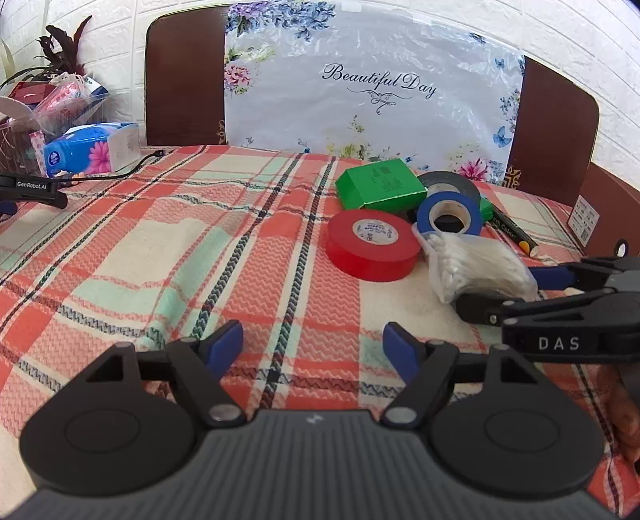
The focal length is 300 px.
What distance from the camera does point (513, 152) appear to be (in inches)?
15.21

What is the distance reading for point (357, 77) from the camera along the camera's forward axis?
36.6 cm

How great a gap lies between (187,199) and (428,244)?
0.700 feet

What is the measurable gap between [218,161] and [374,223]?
0.792 ft

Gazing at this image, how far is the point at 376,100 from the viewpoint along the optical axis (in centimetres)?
38.1

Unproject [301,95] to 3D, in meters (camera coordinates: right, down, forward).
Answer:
(-0.015, -0.236, 0.390)

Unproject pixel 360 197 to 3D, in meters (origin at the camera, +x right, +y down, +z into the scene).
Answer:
(0.042, -0.051, 0.247)

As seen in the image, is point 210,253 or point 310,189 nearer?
point 210,253

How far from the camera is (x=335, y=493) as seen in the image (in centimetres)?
4.0

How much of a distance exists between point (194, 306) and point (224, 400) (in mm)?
108

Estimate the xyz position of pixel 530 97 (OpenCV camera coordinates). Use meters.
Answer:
(0.351, -0.258, 0.330)

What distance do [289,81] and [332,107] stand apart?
7.4cm

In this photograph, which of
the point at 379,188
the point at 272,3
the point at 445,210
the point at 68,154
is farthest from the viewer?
the point at 272,3

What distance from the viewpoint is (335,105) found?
39.4 centimetres

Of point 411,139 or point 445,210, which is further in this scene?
point 411,139

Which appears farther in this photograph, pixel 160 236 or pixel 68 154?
pixel 68 154

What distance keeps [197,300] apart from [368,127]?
357 millimetres

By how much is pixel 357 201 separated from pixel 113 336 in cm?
20.7

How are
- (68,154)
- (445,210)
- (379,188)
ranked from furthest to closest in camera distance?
(68,154) → (379,188) → (445,210)

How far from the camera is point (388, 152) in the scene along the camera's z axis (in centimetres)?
42.4

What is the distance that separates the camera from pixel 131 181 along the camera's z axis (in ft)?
0.972

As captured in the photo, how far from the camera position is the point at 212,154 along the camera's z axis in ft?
1.287

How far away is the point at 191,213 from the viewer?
0.242 m
